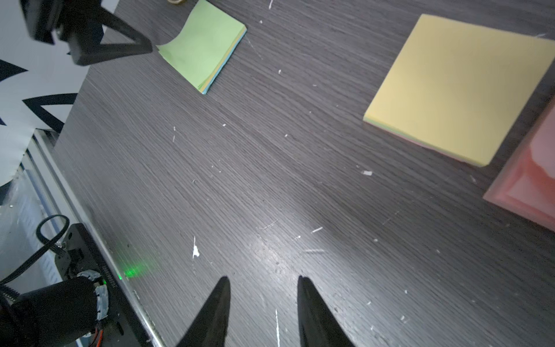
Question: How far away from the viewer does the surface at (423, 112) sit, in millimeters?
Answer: 130 millimeters

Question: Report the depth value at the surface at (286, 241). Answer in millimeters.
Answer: 168 millimeters

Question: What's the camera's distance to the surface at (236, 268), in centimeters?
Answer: 18.4 centimeters

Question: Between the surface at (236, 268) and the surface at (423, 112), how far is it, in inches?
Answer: 7.4 inches

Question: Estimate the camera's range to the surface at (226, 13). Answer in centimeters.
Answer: 21.0 centimeters

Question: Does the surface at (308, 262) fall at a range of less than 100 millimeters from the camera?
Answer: No

